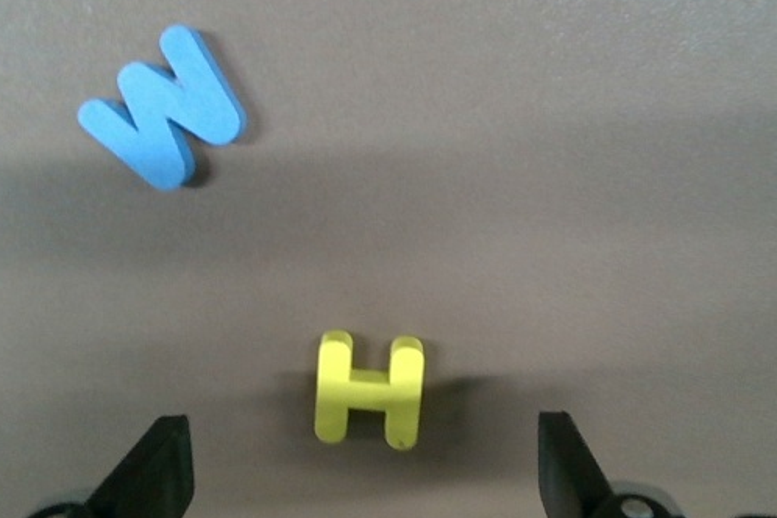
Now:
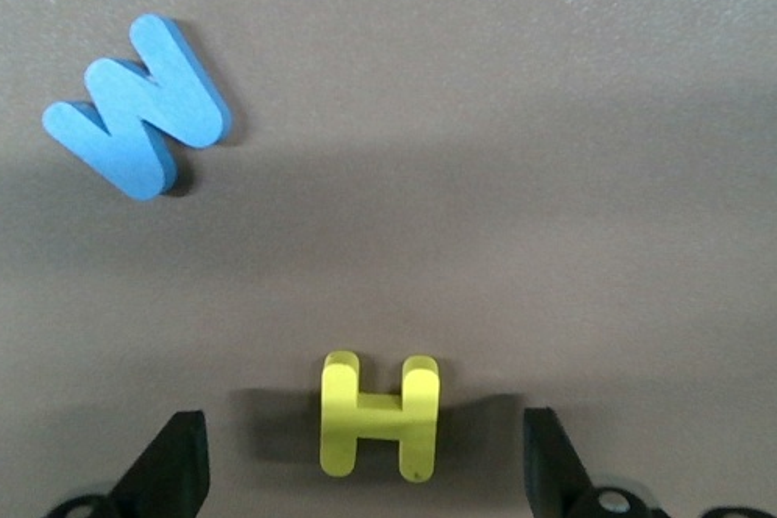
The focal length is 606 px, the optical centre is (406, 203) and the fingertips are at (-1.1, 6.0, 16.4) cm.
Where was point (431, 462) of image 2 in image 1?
[415, 432]
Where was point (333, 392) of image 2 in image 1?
[328, 367]
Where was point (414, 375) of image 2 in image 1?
[401, 353]
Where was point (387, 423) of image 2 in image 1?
[376, 396]
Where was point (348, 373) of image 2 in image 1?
[343, 350]
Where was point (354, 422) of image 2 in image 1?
[346, 394]
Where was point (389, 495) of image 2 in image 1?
[376, 460]
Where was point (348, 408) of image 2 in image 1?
[341, 381]
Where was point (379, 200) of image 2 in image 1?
[376, 197]
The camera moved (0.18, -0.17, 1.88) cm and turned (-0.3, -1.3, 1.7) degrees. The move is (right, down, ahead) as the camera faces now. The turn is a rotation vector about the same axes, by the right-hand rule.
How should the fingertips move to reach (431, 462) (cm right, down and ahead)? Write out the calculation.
Same point in image 1: (415, 432)
Lens distortion: small
Without the rotation = (415, 432) rotated by (0.3, 1.3, -1.7) degrees = (435, 428)
Parallax in y = 428 − 462 = -34 px
Pixels from centre = 428 − 203 = 225 px
Depth = (focal length × move down − pixels from centre × move ahead) / parallax = (606 × (-0.17) − 225 × 1.88) / (-34) = (-103.02 − 423) / (-34) = -526.02 / (-34) = 15.5 cm
Right of the camera = (x − centre x) × depth / focal length = (431 − 406) × 15.5 / 606 = 0.6 cm
Down from the camera = (y − centre y) × depth / focal length = (462 − 203) × 15.5 / 606 = 6.6 cm
Offset = (right, down, depth) − fingertips = (0.6, 6.6, 15.5) − (-1.1, 6.0, 16.4) = (1.7, 0.6, -0.9) cm
Is that point where the fingertips would close? yes
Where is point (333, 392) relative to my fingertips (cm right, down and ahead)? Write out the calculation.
Same point in image 1: (328, 367)
Lens distortion: small
Without the rotation = (328, 367) rotated by (0.3, 1.3, -1.7) degrees = (347, 365)
Parallax in y = 365 − 392 = -27 px
Pixels from centre = 365 − 203 = 162 px
Depth = (focal length × move down − pixels from centre × move ahead) / parallax = (606 × (-0.17) − 162 × 1.88) / (-27) = (-103.02 − 304.56) / (-27) = -407.58 / (-27) = 15.1 cm
Right of the camera = (x − centre x) × depth / focal length = (333 − 406) × 15.1 / 606 = -1.8 cm
Down from the camera = (y − centre y) × depth / focal length = (392 − 203) × 15.1 / 606 = 4.7 cm
Offset = (right, down, depth) − fingertips = (-1.8, 4.7, 15.1) − (-1.1, 6.0, 16.4) = (-0.7, -1.3, -1.3) cm
Is that point where the fingertips would close? maybe
